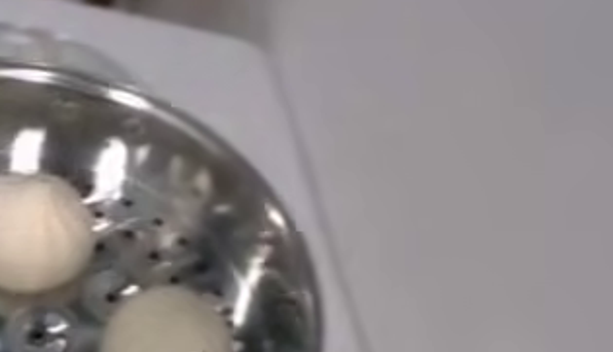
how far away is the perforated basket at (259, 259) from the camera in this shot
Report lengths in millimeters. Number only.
398

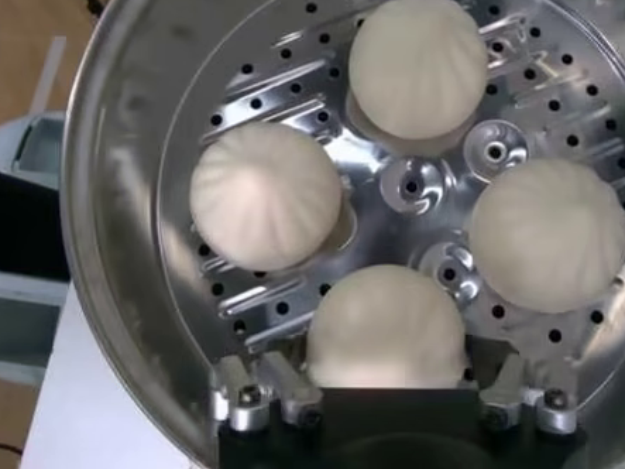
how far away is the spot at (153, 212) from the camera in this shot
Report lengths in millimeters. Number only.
253

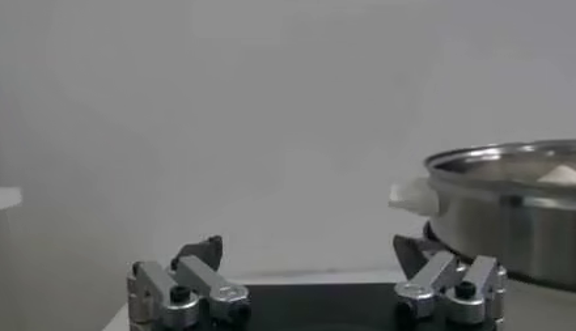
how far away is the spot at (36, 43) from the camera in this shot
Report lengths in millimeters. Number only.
701

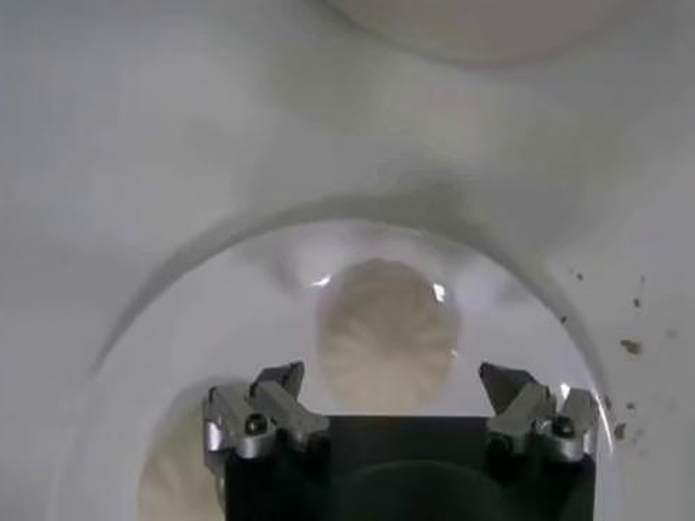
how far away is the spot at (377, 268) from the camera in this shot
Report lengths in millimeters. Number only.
280

